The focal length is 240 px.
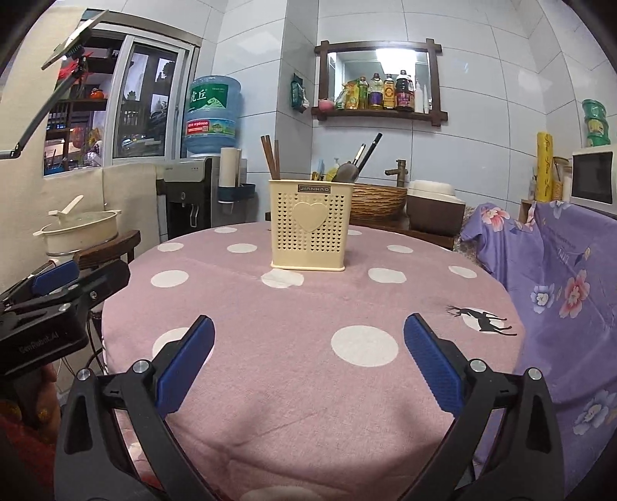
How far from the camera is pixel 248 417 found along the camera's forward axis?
135 mm

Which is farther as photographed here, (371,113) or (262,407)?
(371,113)

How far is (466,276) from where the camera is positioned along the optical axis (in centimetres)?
40.5

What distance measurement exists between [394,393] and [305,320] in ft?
0.451

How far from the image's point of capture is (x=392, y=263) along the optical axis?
1.541 feet

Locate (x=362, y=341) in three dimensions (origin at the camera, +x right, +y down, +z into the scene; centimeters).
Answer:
(5.6, 9.8, 23.3)

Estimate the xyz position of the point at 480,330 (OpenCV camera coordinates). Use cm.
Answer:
(22.0, 10.5, 23.3)

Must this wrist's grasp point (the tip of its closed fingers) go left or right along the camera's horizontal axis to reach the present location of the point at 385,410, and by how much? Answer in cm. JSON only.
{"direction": "right", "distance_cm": 5.8}

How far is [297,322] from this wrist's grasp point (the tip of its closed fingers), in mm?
144

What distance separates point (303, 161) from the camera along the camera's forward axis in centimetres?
129.0

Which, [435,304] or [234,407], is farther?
[435,304]

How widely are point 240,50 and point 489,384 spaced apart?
1.520 meters

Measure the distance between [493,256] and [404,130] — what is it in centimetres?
82.6

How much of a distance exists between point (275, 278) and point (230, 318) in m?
0.126

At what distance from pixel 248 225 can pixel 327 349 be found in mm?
597

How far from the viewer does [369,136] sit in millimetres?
1191

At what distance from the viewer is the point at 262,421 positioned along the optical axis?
0.134 metres

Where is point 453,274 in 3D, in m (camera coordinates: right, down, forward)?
(0.290, 0.052, 0.413)

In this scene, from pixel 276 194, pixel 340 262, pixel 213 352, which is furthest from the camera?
pixel 340 262

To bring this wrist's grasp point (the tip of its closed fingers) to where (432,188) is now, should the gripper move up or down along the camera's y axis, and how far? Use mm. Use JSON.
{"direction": "up", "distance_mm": 244}

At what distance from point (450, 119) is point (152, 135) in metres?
1.585

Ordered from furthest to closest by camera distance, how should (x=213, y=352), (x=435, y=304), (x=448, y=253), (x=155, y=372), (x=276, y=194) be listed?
(x=448, y=253)
(x=276, y=194)
(x=435, y=304)
(x=213, y=352)
(x=155, y=372)

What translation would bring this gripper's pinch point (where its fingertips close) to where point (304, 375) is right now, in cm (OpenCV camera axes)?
(-0.5, 7.3, 5.5)

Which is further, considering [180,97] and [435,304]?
[180,97]

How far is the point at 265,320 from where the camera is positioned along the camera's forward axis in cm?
26.5

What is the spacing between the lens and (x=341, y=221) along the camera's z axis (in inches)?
15.48

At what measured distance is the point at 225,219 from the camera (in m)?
1.032
